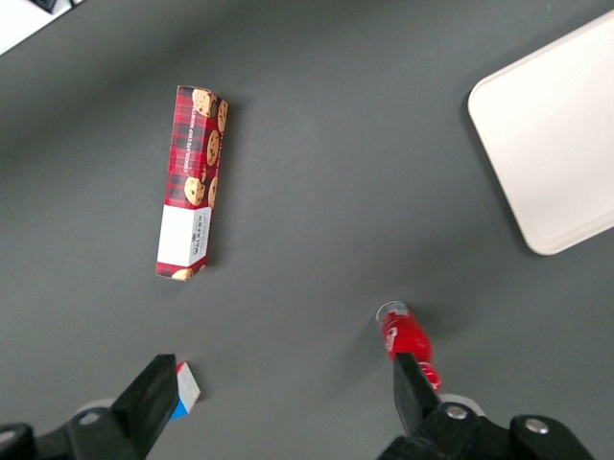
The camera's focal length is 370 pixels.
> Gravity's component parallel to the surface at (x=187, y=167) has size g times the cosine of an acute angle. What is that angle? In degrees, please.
88 deg
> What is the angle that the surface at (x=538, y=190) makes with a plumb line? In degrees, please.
89 deg
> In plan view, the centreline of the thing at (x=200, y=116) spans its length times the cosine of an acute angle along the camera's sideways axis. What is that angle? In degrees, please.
81 deg
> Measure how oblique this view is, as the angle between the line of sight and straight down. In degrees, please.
8 deg
